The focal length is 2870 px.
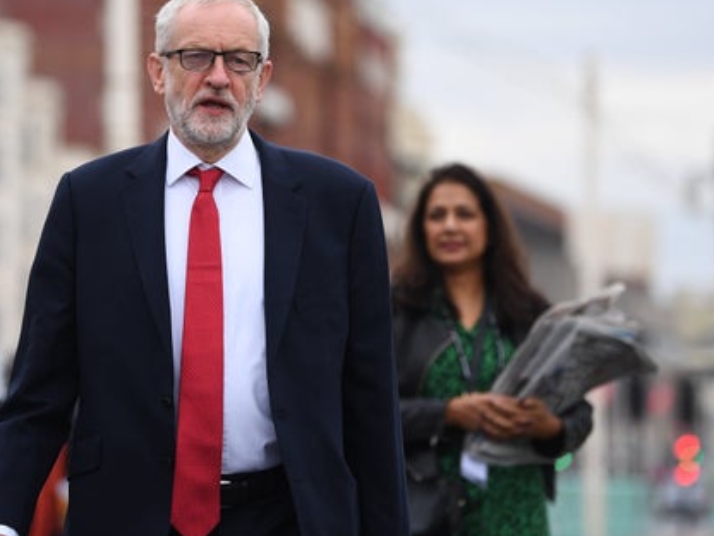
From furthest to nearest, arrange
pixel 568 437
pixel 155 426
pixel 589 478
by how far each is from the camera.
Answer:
pixel 589 478 → pixel 568 437 → pixel 155 426

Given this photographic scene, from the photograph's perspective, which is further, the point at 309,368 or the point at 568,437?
the point at 568,437

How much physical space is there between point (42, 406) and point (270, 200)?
58 cm

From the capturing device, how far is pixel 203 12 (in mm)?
5433

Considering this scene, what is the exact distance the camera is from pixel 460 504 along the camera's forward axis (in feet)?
26.0

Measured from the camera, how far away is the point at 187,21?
17.8 feet

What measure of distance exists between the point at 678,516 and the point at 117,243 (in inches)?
1741

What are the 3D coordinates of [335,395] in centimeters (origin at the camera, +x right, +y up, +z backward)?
(-4, -24, -540)

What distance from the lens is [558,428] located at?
8.10 metres

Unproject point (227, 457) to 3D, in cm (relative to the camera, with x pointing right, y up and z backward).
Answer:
(-24, -35, -534)

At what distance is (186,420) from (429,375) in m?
2.91

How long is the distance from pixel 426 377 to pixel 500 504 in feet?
1.41

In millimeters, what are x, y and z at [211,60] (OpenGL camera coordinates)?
(-274, 391, -5410)

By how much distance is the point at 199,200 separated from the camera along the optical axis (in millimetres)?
5434

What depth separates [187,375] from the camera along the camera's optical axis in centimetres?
532

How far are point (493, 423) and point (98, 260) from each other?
2.71 meters

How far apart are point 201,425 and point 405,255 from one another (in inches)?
124

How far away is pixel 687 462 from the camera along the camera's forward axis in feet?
225

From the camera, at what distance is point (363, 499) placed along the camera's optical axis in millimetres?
5459

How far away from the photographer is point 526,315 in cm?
831

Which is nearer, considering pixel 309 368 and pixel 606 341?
pixel 309 368

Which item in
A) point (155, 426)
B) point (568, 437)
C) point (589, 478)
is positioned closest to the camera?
point (155, 426)
